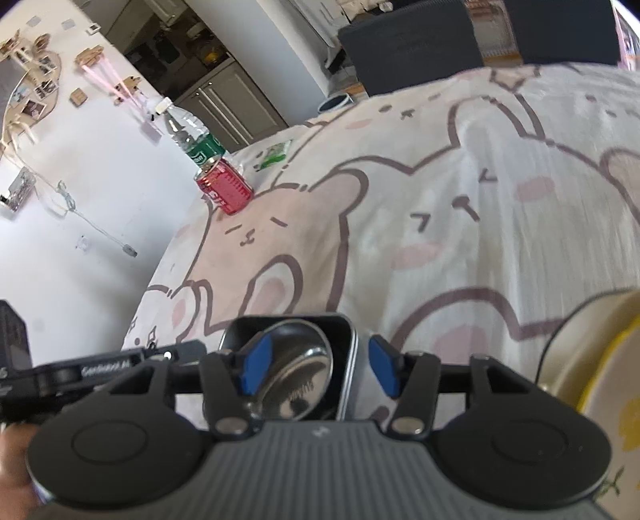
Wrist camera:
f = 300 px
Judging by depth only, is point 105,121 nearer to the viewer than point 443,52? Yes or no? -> no
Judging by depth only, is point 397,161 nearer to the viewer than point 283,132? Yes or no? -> yes
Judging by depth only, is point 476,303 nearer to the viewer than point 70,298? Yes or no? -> yes
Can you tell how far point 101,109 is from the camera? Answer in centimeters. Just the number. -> 74.3
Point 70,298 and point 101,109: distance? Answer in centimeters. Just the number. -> 67.6
